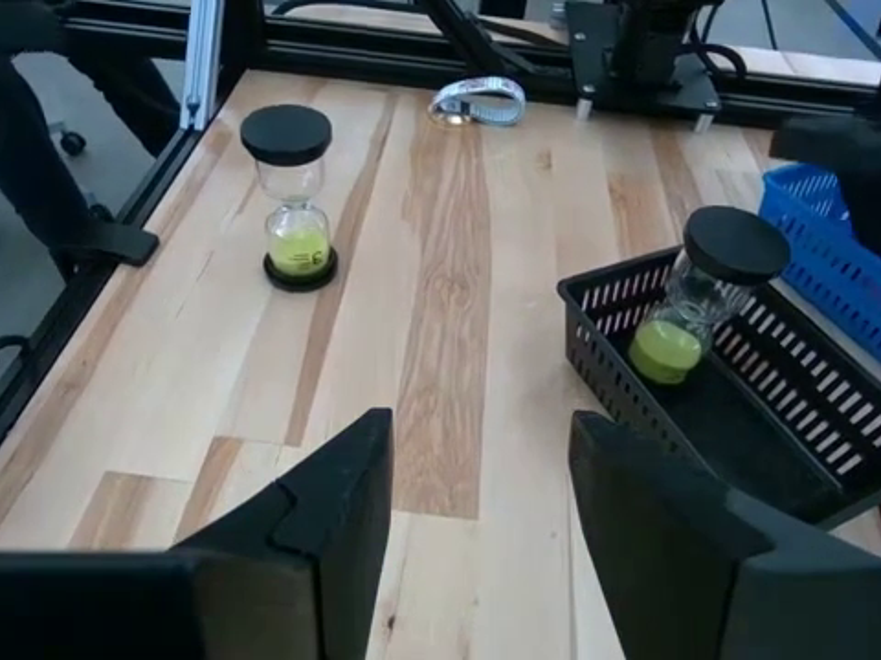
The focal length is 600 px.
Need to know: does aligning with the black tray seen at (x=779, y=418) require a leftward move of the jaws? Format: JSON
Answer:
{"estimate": false}
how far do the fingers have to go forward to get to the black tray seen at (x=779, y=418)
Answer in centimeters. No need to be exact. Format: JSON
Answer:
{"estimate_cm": 19}
